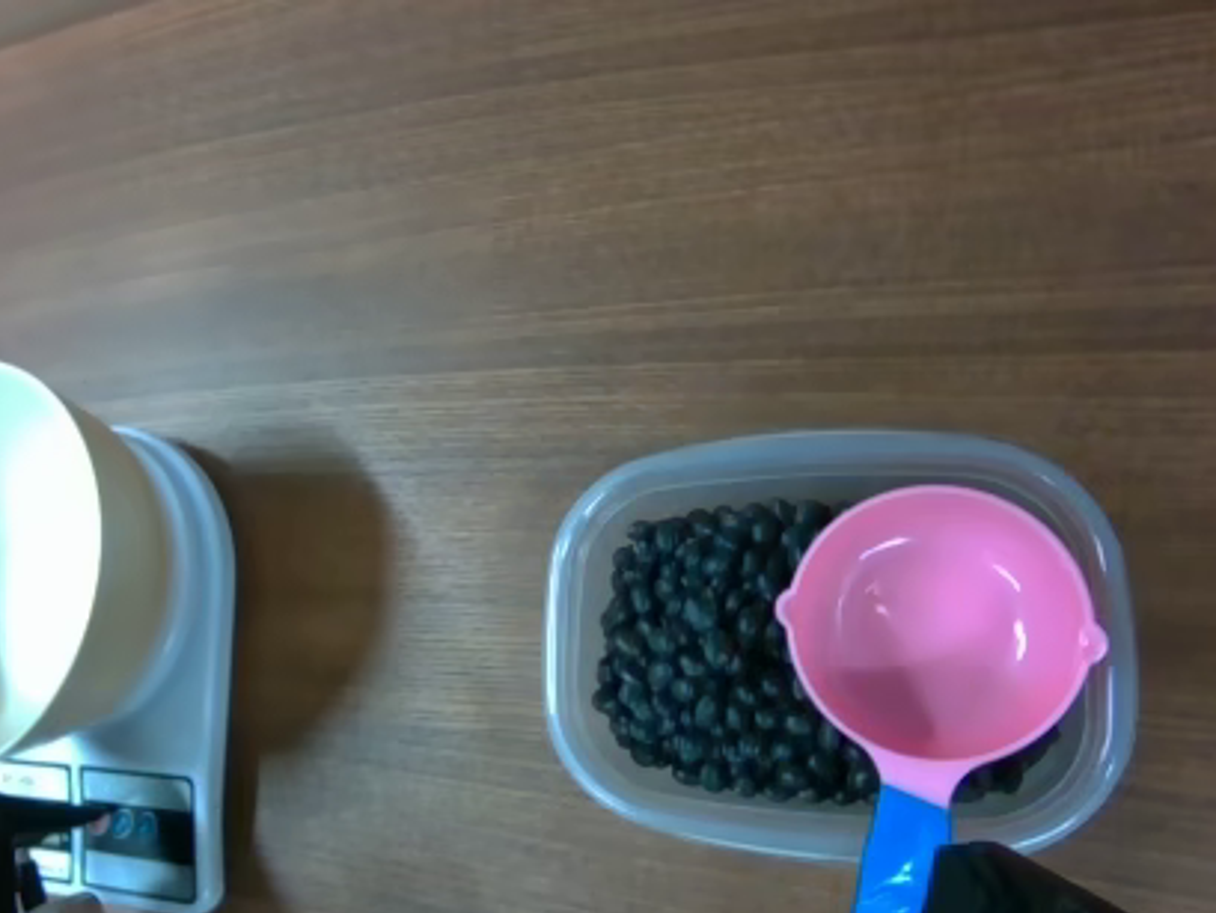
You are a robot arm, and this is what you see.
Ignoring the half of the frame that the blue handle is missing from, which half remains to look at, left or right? Right
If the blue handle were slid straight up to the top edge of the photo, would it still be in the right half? Yes
